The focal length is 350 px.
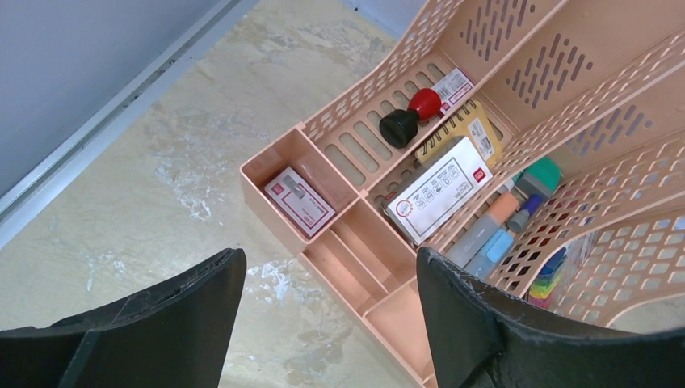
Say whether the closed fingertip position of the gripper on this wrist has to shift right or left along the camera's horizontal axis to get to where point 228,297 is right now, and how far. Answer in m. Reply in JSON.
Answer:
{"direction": "left", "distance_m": 0.036}

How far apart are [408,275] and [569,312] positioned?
20.0 centimetres

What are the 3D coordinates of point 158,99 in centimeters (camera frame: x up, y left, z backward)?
(10.4, 20.2, -36.8)

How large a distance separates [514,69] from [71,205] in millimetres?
481

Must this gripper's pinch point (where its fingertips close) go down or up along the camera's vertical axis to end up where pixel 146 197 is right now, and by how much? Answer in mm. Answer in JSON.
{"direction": "up", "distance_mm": 25}

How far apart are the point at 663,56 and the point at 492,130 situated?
173 millimetres

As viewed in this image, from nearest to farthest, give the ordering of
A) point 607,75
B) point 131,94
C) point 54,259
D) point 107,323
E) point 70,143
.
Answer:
point 107,323 → point 54,259 → point 607,75 → point 70,143 → point 131,94

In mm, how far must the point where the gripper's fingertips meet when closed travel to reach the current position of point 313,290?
213

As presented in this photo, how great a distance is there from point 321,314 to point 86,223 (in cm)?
23.5

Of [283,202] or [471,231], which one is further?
[471,231]

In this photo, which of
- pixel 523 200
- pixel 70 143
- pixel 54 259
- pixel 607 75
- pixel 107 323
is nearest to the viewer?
pixel 107 323

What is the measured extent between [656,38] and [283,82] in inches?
13.93

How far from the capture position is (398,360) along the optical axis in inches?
12.08

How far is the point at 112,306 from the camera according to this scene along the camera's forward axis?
8.3 centimetres

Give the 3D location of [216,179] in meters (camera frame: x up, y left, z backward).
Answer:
(0.019, 0.135, -0.357)

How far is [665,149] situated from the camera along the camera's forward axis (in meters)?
0.314

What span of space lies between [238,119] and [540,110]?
34.8 centimetres

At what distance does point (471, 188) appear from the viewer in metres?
0.360

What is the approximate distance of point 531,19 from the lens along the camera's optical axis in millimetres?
347

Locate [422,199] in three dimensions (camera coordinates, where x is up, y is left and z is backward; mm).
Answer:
(-2, -75, -348)

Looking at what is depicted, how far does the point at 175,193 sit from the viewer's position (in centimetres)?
34.4

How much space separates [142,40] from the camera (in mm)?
386

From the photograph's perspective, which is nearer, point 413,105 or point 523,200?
point 413,105

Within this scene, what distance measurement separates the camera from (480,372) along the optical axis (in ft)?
0.263

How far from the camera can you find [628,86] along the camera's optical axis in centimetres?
26.2

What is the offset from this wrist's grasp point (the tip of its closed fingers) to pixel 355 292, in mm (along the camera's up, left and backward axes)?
(-69, -15, -197)

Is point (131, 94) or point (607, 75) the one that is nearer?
point (607, 75)
